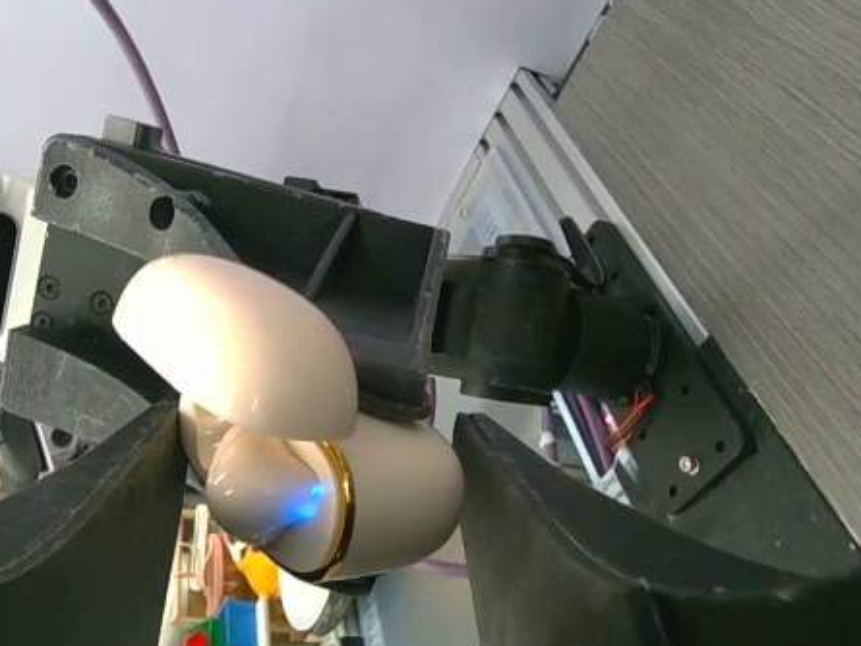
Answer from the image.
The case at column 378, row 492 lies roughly 49 mm from the fingertips.
